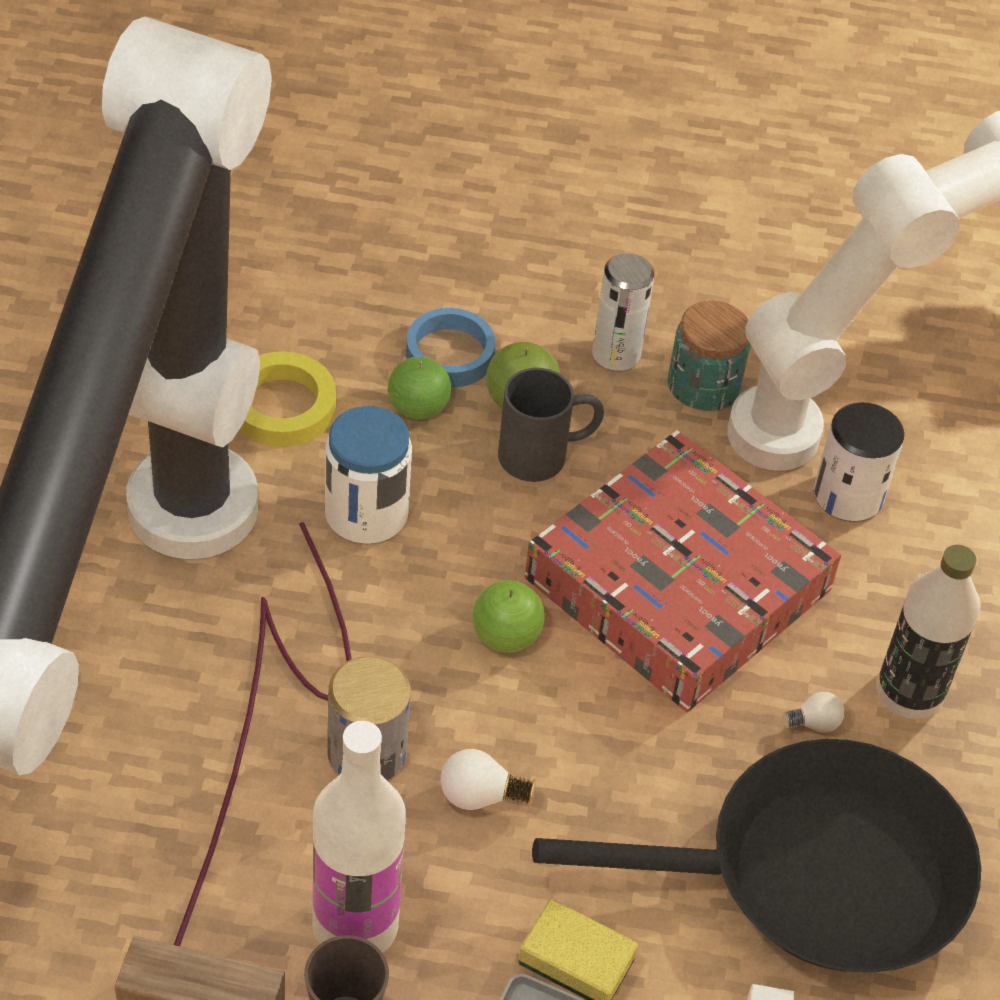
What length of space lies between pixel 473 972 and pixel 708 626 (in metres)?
0.41

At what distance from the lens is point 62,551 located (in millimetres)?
1707

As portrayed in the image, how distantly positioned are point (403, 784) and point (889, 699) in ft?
1.57

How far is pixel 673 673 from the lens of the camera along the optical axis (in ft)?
6.94

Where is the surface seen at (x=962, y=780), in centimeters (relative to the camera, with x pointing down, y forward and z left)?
(26.6, 211.0, -43.8)

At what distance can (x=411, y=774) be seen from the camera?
207.3cm

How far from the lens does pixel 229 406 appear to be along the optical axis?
207.9 centimetres

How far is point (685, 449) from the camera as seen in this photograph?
227.0cm

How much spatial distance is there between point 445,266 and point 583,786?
0.69 metres

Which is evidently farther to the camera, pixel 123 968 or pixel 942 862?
pixel 942 862

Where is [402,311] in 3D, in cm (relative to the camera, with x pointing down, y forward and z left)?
(-20.7, 244.8, 10.7)

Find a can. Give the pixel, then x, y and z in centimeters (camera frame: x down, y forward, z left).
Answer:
[373,702], at (18.1, 198.9, 11.3)

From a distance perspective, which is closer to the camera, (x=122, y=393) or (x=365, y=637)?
(x=122, y=393)

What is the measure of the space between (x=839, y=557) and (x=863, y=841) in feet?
0.97

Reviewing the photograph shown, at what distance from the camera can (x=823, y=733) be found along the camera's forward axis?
2.13 metres

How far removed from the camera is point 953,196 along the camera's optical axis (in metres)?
2.16

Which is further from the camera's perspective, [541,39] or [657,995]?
[541,39]

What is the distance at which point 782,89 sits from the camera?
107.44 inches
